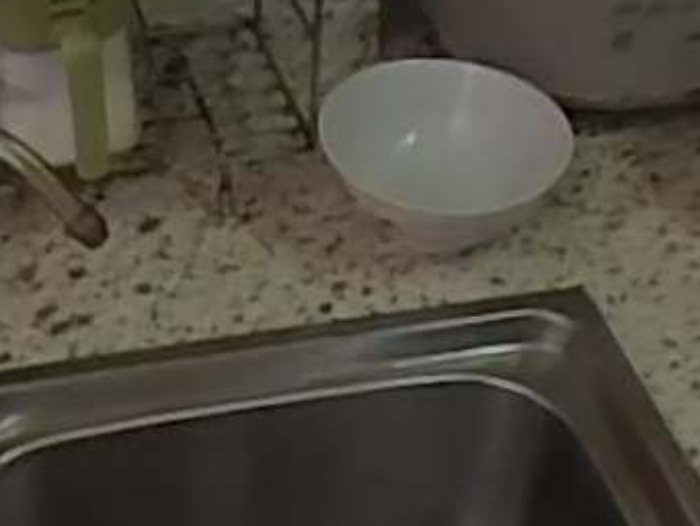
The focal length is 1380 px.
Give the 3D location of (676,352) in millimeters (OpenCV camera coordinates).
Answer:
(165, 45, 697)

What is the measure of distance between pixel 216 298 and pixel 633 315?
0.216 m

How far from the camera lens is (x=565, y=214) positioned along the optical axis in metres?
0.776

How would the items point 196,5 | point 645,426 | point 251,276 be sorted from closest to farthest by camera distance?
1. point 645,426
2. point 251,276
3. point 196,5

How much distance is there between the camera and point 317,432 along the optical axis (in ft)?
2.285

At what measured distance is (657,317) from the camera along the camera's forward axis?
2.355 ft

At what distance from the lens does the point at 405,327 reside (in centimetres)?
69.3

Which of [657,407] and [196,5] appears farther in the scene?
[196,5]

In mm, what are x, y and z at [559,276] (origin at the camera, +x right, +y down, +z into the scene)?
(112, 7, 737)

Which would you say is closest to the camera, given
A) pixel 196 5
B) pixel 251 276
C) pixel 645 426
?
pixel 645 426

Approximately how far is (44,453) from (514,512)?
0.270m

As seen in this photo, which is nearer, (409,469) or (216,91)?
(409,469)

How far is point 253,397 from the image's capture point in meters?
0.669

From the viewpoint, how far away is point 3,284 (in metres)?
0.703

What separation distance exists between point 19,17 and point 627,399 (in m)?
0.342

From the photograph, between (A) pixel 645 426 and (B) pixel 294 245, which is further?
(B) pixel 294 245

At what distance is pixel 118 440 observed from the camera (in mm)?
656

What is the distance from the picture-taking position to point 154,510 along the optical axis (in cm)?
69.5

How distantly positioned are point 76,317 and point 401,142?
200 mm

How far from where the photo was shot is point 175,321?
691mm

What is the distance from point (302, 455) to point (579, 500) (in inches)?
6.61

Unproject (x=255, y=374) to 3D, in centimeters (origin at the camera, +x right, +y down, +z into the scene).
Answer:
(-4.6, 5.4, 67.0)

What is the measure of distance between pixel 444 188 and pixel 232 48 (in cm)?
16.7
